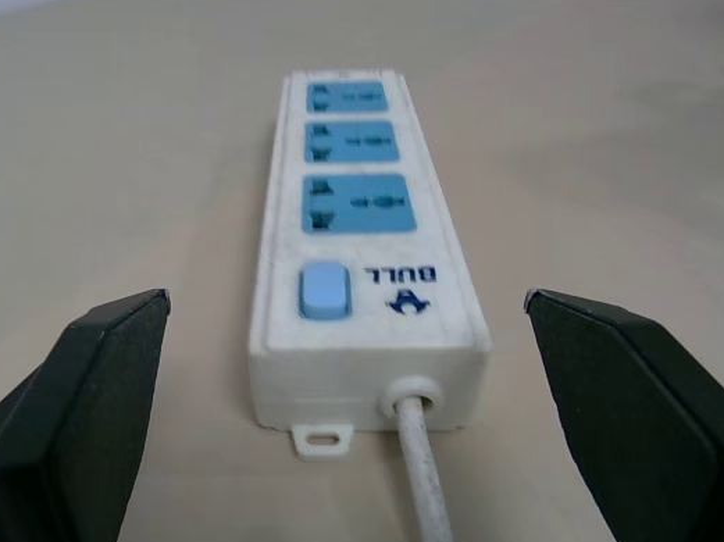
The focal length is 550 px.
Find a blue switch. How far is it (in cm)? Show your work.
Position in the image: (324, 280)
Edge pixels: (300, 291), (349, 291)
Size in the image = 349 - 300 = 49 px
True size ≈ 1.1 cm
Depth = focal length * true size / size in the image = 550 * 1.1 / 49 = 12.3 cm
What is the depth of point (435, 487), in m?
0.117
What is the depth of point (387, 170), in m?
0.177
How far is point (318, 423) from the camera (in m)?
0.140
